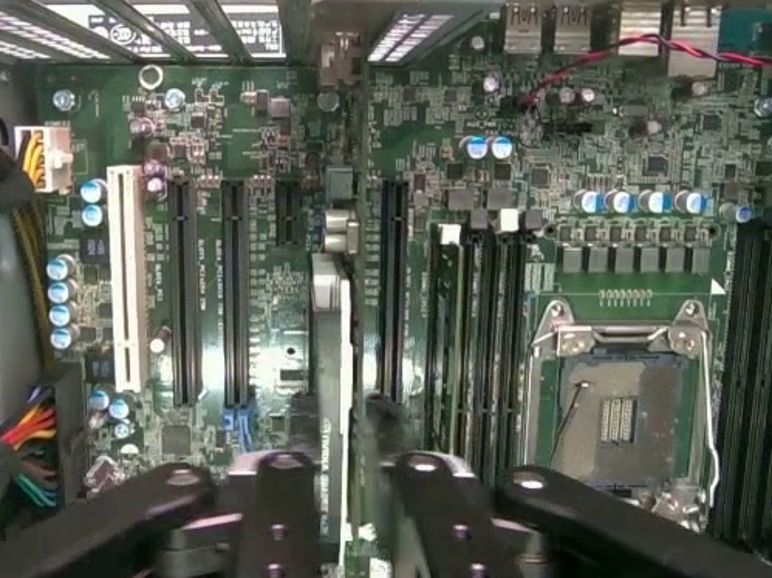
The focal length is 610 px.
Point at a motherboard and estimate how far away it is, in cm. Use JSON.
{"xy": [293, 243], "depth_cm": 23.8}
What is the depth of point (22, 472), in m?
0.204
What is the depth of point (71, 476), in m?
0.232
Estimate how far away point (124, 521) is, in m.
0.086
